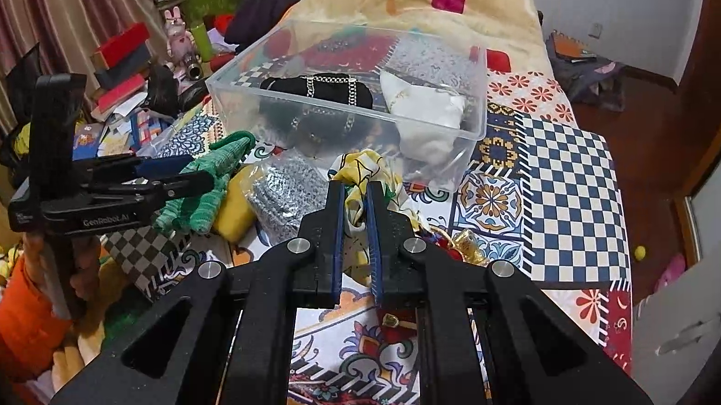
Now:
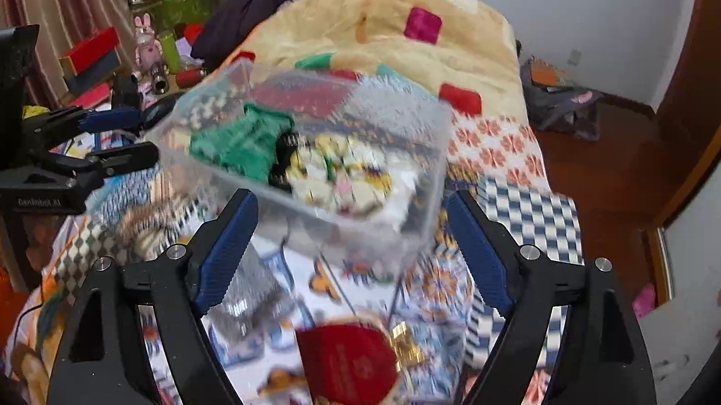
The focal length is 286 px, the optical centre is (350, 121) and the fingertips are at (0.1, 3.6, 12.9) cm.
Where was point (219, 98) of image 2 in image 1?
[265, 62]
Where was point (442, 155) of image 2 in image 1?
[482, 95]
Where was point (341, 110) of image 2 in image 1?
[383, 65]
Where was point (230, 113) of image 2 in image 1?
[277, 72]
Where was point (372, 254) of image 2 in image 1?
[428, 173]
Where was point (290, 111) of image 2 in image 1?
[336, 67]
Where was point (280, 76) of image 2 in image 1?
[321, 42]
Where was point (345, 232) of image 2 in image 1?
[401, 154]
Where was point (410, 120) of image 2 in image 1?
[446, 73]
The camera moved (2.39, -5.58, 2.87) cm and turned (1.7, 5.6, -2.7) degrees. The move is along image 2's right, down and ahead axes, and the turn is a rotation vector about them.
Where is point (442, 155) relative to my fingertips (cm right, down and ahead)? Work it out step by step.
Match in image 1: (482, 95)
Lens distortion: too large to triangulate
Depth by eye ≈ 22.0 cm
Right of the camera ≈ 7.4 cm
Down from the camera ≈ 2.7 cm
From the fingertips = (right, down, depth) − fingertips = (7.4, 2.7, 22.0) − (0.1, 3.6, 12.9) = (7.3, -0.9, 9.1) cm
Between the fingers? no
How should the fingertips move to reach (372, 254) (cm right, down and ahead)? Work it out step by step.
Match in image 1: (428, 173)
Lens distortion: too large to triangulate
Depth by eye ≈ 19.3 cm
Right of the camera ≈ 1.6 cm
Down from the camera ≈ 9.8 cm
From the fingertips = (right, down, depth) − fingertips = (1.6, 9.8, 19.3) − (0.1, 3.6, 12.9) = (1.5, 6.2, 6.4) cm
Between the fingers? no
